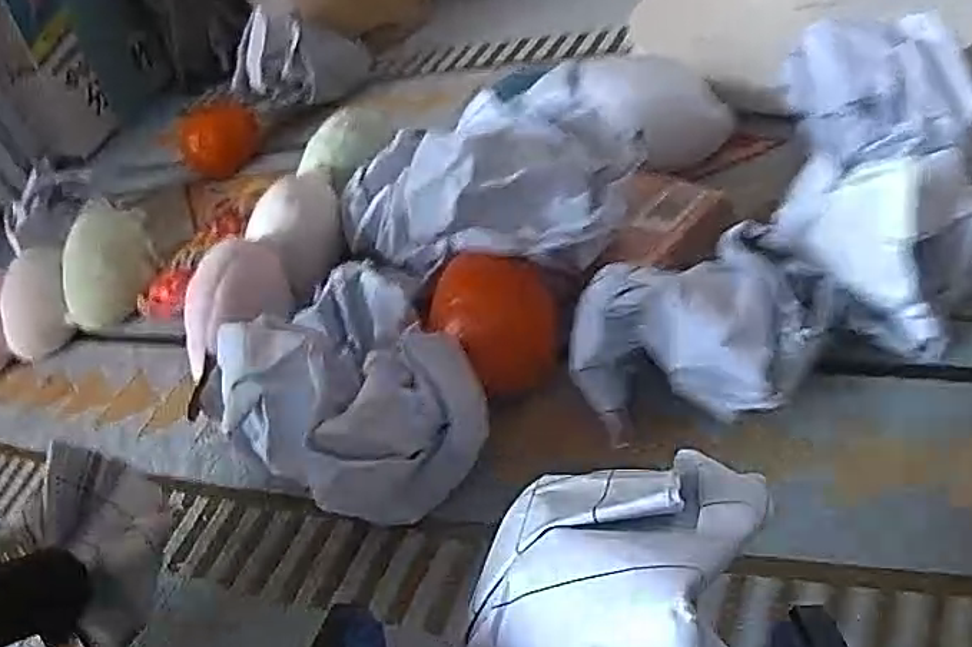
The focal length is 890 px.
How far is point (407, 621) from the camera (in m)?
0.194
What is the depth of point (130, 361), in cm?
30.1
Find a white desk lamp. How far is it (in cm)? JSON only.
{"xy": [730, 15], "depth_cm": 34.1}
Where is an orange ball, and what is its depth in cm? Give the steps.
Location: (491, 305)
Edge pixels: (451, 258), (549, 376)
Apparent size = sqrt((549 - 451)^2 + (376 - 258)^2) = 153 px
Actual size ≈ 3.8 cm
Distance from the camera = focal length * actual size / apparent size = 890 * 3.8 / 153 = 22.1 cm
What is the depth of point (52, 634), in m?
0.173
